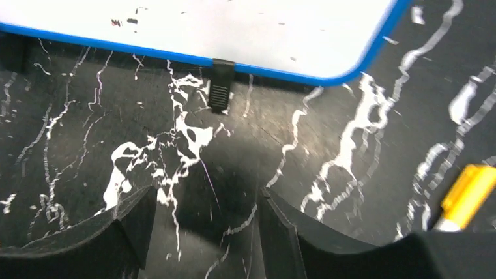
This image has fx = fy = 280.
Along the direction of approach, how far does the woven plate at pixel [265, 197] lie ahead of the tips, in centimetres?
I don't see the woven plate anywhere in the frame.
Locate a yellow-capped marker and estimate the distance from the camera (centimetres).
[468, 192], 17.5 centimetres
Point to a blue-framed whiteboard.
[204, 19]
